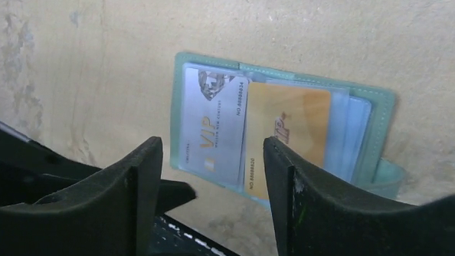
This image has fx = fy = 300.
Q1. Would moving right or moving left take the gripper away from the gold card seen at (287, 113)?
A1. left

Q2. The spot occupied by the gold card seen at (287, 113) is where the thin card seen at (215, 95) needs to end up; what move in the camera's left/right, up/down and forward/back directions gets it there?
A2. 4.9 cm to the right, 1.3 cm down and 2.6 cm back

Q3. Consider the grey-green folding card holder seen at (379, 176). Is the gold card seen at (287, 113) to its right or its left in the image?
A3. left

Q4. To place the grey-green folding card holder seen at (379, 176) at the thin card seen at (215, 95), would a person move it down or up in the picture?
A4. up

